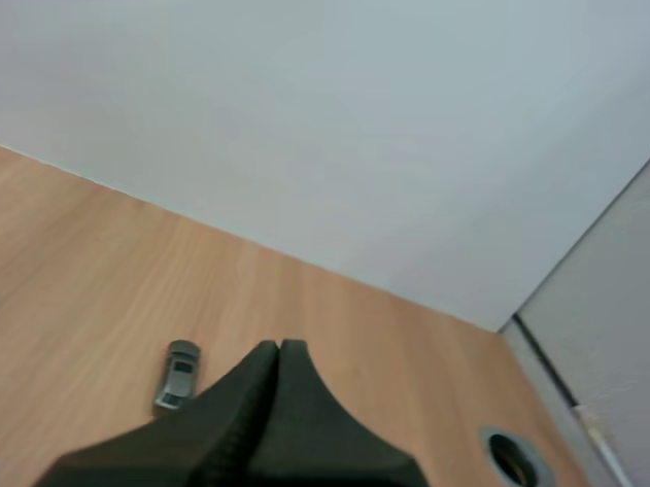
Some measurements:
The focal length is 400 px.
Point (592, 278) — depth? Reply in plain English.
From the lens, point (592, 278) is about 48.7 centimetres away.
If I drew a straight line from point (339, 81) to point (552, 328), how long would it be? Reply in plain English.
The distance separating point (339, 81) and point (552, 328) is roughly 41.6 centimetres.
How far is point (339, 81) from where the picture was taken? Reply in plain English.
From where the picture was taken, point (339, 81) is about 41.6 centimetres away.
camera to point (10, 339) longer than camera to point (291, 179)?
nope
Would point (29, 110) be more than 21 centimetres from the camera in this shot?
yep
